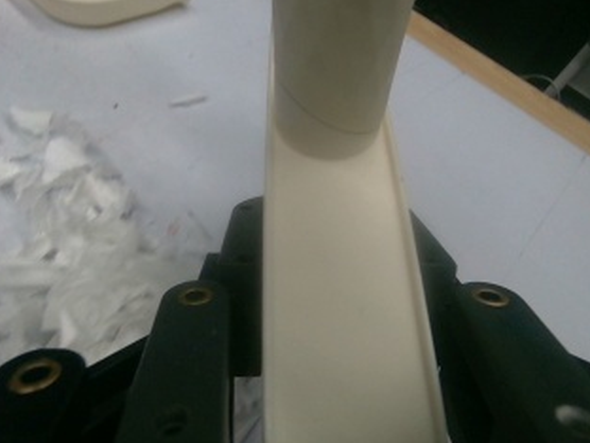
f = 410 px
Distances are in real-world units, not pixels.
distance from point (x=190, y=110) to point (x=549, y=262)? about 23.7 centimetres
How far is point (x=174, y=313) from me, looking through this camera? about 6.8 centimetres
Where along the depth axis is point (x=69, y=67), counting from the camera? about 25.0 centimetres
How far off is point (x=116, y=226) from whoever took this picture? about 19.3 centimetres
